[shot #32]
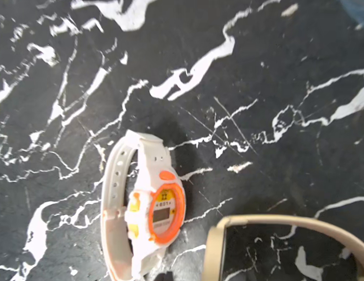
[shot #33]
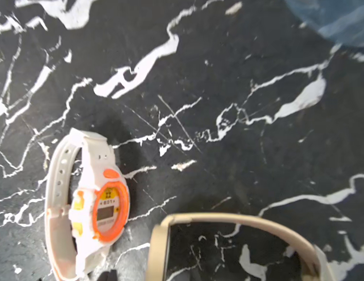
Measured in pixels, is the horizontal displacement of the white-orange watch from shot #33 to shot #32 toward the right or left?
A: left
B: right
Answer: B
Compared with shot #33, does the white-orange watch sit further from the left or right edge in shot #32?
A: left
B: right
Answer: A
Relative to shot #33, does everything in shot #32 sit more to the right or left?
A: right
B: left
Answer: A
